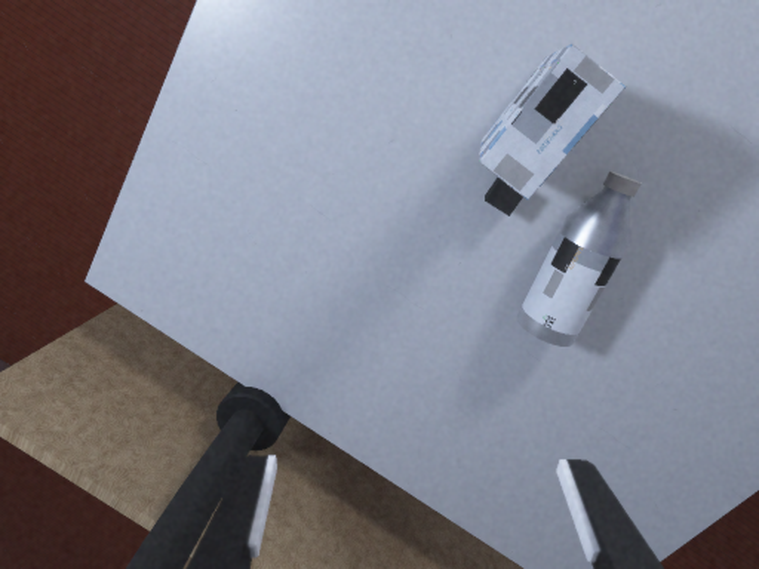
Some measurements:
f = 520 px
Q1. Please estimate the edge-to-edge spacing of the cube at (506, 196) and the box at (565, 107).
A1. 10 mm

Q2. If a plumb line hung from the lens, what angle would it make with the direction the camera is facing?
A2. 23°

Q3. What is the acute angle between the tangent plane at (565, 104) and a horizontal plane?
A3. 0°

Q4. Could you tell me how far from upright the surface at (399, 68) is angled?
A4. 90°

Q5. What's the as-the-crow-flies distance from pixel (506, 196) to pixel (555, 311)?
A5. 123 mm

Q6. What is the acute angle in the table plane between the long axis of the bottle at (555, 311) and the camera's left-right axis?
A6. 71°

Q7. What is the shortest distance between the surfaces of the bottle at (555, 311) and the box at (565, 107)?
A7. 64 mm

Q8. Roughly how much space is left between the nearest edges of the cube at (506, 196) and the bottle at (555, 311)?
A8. 45 mm

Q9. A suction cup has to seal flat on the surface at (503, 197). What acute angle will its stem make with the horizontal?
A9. 90°

